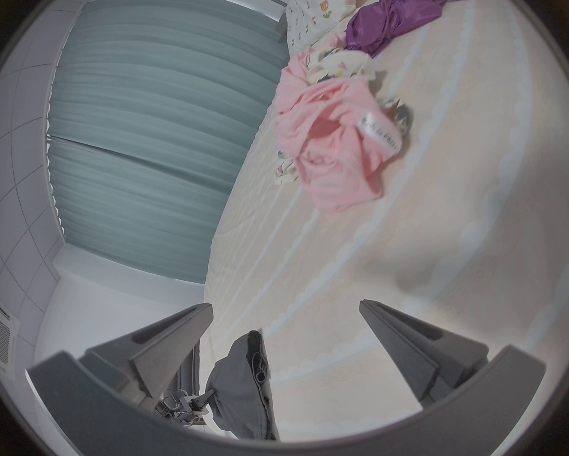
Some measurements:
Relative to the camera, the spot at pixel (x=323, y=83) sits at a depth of 13.4 cm.
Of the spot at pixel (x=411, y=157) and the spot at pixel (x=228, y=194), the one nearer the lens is the spot at pixel (x=411, y=157).
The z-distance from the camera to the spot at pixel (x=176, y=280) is 216.3 cm.
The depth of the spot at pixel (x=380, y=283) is 12.1 cm.
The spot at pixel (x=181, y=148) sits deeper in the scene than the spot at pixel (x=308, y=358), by 104.5 cm.
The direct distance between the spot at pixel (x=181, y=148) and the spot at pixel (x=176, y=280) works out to 197.2 cm.
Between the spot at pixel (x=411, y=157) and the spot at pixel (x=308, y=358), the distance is 23.4 cm.
